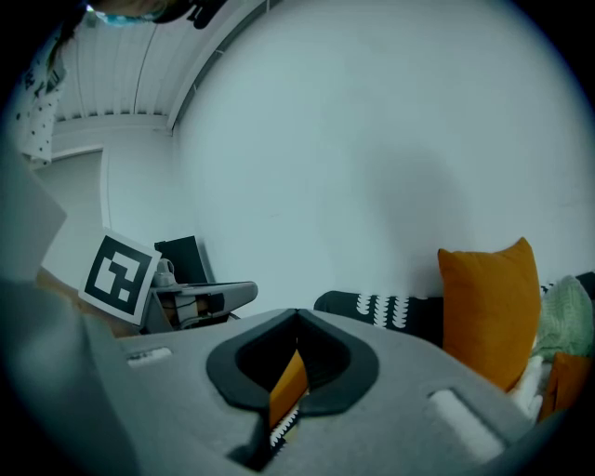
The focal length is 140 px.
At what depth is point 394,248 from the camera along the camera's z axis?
1.304ft

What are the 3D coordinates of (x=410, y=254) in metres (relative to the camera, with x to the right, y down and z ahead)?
(0.346, 0.044, 0.371)

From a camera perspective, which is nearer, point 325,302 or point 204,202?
point 325,302

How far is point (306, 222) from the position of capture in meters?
0.56

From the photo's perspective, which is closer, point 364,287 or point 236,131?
point 364,287

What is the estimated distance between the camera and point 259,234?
74.0 cm

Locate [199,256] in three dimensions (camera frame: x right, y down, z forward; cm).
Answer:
(-97.1, 15.6, 120.6)

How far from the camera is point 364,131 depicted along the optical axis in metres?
0.36

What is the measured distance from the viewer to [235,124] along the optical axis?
67.6cm

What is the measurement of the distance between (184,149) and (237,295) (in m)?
2.10

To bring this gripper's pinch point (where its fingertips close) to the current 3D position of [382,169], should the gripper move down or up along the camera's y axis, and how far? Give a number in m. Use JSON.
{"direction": "up", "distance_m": 0.267}

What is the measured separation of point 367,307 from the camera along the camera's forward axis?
43.3cm

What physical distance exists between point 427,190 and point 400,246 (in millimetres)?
188

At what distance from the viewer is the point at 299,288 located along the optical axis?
0.66 meters

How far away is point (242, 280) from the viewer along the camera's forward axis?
97.6 centimetres

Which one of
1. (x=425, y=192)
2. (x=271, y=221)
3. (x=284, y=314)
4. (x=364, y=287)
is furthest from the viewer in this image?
(x=271, y=221)

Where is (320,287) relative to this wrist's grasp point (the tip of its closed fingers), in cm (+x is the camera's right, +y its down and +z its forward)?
(9.9, 15.4, 48.5)

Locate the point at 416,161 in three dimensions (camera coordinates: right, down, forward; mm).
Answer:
(337, -226, 302)

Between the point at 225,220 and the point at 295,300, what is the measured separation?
710 mm

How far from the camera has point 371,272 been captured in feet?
1.49

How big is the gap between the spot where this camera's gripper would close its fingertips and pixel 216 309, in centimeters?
8.9

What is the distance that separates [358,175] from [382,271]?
327 mm

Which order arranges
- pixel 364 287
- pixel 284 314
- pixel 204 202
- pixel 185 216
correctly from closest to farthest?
pixel 284 314 → pixel 364 287 → pixel 204 202 → pixel 185 216

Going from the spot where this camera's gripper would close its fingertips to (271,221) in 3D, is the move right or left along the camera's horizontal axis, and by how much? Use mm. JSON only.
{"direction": "left", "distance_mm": 123}

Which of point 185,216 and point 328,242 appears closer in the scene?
point 328,242

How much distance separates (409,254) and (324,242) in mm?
295

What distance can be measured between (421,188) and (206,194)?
136.9 cm
